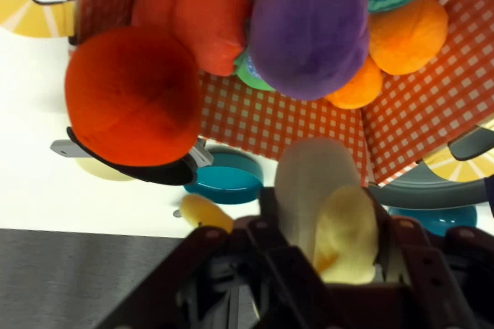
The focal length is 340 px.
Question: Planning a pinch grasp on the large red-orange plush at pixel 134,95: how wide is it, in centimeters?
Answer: 7.5

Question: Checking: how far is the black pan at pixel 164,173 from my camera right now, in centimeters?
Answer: 35.5

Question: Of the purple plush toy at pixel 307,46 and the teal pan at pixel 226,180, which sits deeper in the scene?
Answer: teal pan

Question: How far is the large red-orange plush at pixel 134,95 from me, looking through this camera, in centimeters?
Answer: 17.8

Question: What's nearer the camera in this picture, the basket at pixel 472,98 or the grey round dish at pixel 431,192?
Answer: basket

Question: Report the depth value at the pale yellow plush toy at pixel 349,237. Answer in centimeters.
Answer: 13.0

